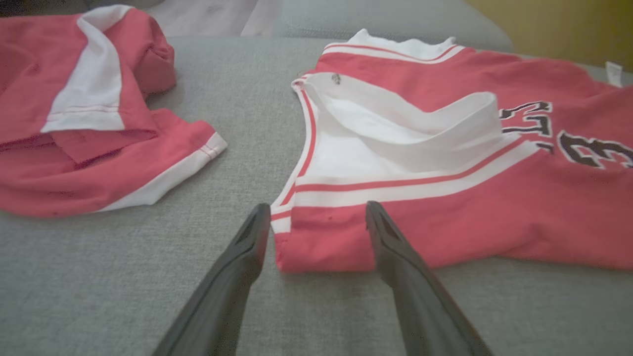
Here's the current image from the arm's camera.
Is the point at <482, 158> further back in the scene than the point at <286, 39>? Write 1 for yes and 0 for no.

0

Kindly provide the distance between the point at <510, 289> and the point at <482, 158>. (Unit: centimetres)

7.7 centimetres

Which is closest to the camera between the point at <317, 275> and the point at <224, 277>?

the point at <224, 277>

